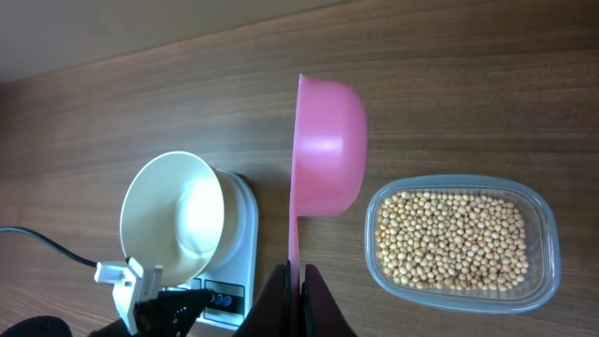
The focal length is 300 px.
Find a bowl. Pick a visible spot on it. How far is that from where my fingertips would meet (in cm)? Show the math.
Where the fingertips would meet: at (295, 279), depth ≈ 9.5 cm
Bowl: at (527, 296), depth ≈ 25.8 cm
Forward = object depth − fingertip depth = 25.8 − 9.5 = 16.3 cm
Right of the fingertips ≈ 19.8 cm
Down from the fingertips ≈ 7.5 cm
Total distance = √(forward² + right² + down²) = √(16.3² + 19.8² + 7.5²) = 26.7 cm
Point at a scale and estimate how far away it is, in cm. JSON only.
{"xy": [227, 280], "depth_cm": 41.7}
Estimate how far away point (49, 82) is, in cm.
73.9
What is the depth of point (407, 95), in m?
0.397
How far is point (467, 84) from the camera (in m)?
0.371
